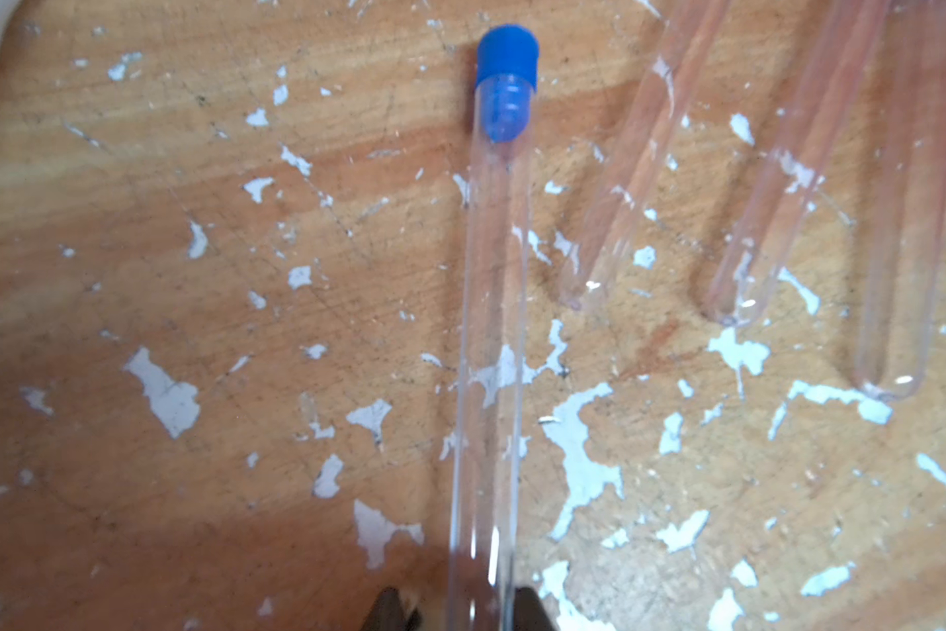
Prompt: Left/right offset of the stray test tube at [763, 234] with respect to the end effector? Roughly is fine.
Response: right: 0.08 meters

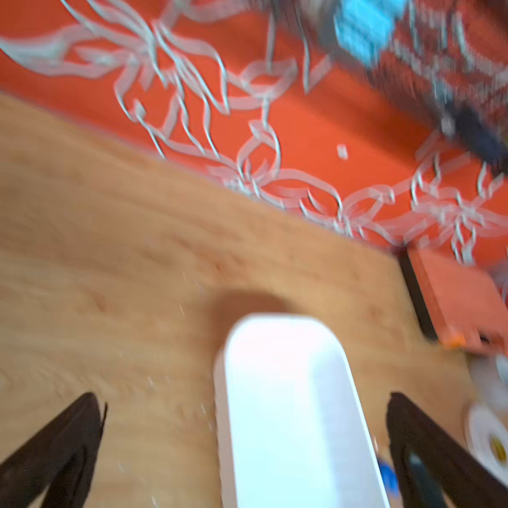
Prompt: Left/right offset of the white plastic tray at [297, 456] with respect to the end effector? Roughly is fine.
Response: right: 0.06 meters

